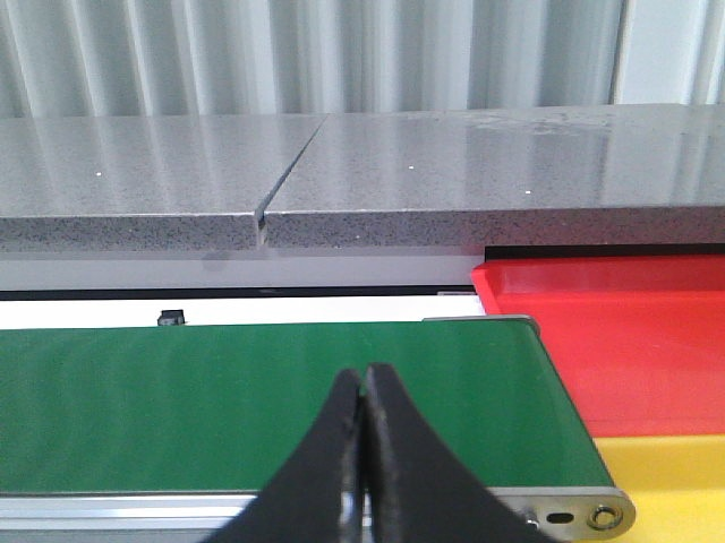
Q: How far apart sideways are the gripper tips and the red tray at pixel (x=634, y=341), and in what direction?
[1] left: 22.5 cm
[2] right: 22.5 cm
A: 2
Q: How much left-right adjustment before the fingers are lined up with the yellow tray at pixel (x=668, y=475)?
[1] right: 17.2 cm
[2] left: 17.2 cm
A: 1
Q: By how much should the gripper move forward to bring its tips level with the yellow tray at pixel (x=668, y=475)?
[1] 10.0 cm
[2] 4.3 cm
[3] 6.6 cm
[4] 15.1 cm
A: 4
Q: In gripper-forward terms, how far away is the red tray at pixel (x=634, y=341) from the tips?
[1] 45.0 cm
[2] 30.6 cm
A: 2
